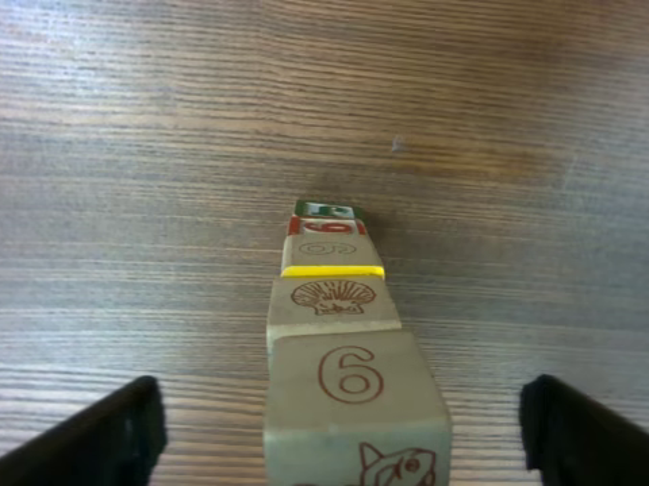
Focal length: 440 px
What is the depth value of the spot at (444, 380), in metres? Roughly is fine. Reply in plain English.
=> I'd estimate 0.24 m.
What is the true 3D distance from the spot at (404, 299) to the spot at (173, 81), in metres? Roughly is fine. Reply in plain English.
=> Just about 0.15 m.
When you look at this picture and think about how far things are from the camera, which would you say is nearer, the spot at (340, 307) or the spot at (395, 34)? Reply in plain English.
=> Looks like the spot at (340, 307).
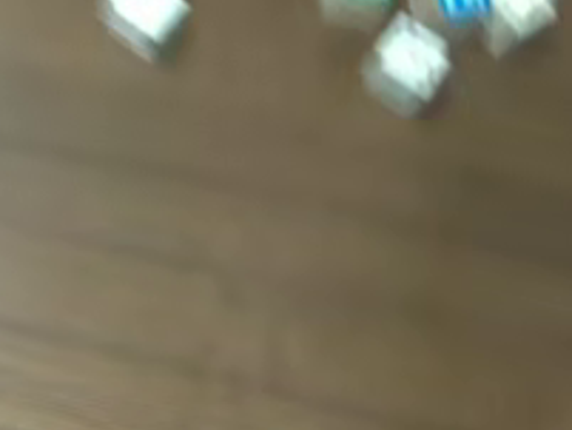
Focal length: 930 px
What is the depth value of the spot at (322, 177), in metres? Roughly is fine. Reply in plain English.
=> I'd estimate 0.52 m.
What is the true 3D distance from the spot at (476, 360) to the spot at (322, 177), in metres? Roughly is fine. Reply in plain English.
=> Just about 0.12 m.
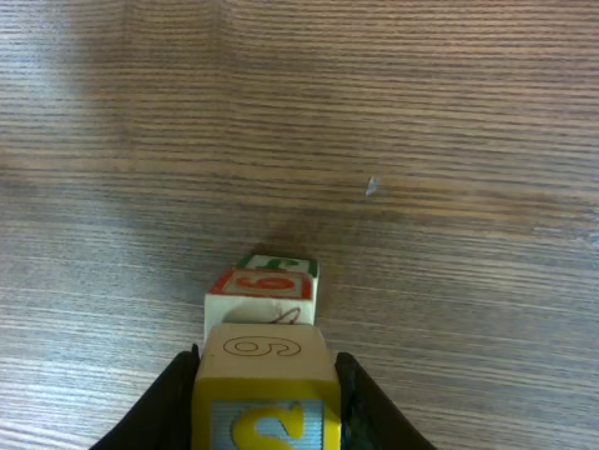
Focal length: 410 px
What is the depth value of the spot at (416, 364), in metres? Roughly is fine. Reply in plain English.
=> I'd estimate 0.17 m.
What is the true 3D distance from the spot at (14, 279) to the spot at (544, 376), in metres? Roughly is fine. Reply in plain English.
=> Just about 0.23 m.
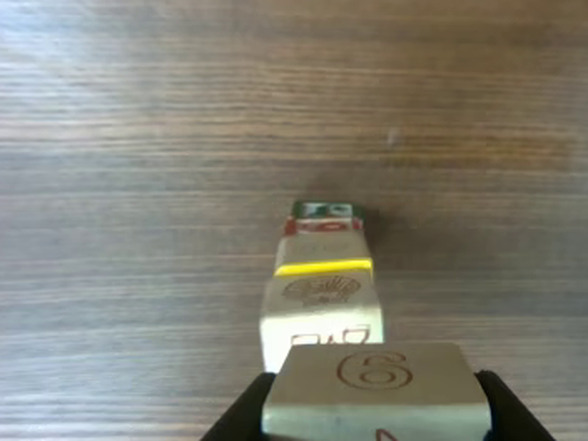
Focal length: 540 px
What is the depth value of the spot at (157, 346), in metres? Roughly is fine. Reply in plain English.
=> I'd estimate 0.27 m.
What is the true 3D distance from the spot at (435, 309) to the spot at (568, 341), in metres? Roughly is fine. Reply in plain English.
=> Just about 0.07 m.
